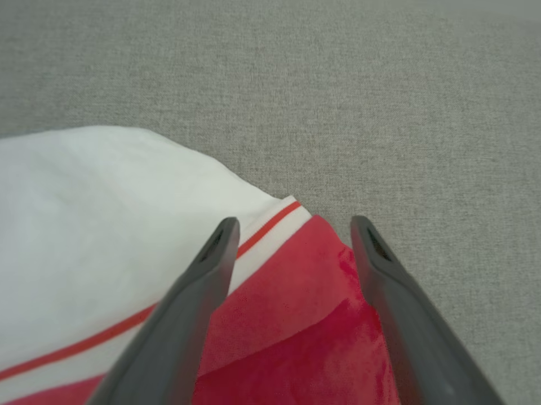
- depth of the point at (183, 16)
No need to be exact.
- About 16 cm.
- depth of the point at (489, 139)
No need to be exact.
- About 16 cm.
- depth of the point at (475, 26)
No need to be exact.
- About 19 cm.
- depth of the point at (255, 78)
No need to be exact.
- About 16 cm.
